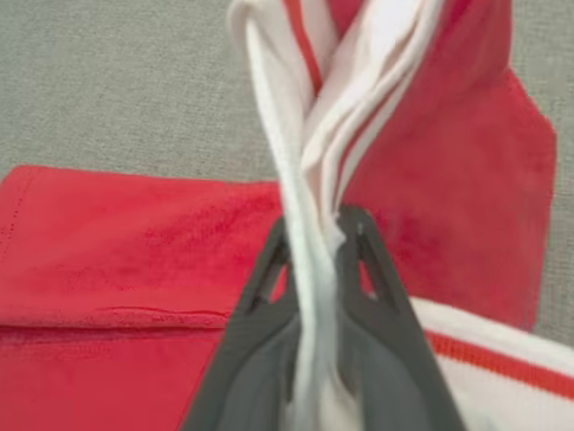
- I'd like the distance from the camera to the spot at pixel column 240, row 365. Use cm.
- It's roughly 7.2 cm from the lens.
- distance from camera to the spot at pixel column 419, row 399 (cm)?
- The spot at pixel column 419, row 399 sits about 6.6 cm away.
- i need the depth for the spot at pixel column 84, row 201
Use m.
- 0.293 m from the camera.
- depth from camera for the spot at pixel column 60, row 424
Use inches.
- About 9.9 in.
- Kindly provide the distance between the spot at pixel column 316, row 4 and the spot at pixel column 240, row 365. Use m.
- Roughly 0.055 m.
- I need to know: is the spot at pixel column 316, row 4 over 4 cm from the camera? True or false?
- true
